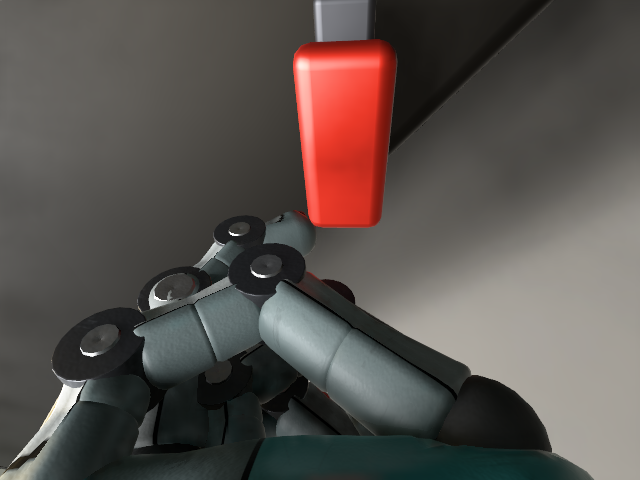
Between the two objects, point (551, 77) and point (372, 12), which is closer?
point (372, 12)

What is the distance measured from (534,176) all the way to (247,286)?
470mm

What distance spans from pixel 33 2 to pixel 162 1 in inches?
2.45

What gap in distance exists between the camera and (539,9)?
5.89 inches

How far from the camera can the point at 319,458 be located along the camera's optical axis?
3.6 centimetres

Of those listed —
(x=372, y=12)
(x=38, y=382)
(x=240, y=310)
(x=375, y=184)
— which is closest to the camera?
(x=240, y=310)

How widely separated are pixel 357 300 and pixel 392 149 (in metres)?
0.44

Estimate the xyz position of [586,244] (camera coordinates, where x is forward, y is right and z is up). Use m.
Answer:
(0.334, 0.266, -0.004)

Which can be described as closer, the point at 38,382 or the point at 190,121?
the point at 190,121

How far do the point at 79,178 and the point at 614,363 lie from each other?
16.98 inches

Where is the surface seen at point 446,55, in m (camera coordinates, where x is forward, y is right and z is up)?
(0.161, 0.061, 0.089)

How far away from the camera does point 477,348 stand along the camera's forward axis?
0.38 metres

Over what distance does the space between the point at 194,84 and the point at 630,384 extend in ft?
1.22

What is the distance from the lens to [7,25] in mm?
165

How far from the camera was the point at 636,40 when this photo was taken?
0.40 m

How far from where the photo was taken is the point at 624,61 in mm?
396

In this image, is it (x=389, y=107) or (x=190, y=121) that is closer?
(x=389, y=107)

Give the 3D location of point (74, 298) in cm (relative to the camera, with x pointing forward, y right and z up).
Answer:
(34.0, -24.9, -5.9)

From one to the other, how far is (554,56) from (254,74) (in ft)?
1.74

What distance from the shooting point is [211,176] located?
8.70 inches

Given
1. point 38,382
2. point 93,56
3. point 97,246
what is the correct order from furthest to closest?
1. point 38,382
2. point 97,246
3. point 93,56

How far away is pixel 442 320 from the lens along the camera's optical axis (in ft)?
1.43

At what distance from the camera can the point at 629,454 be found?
242 mm
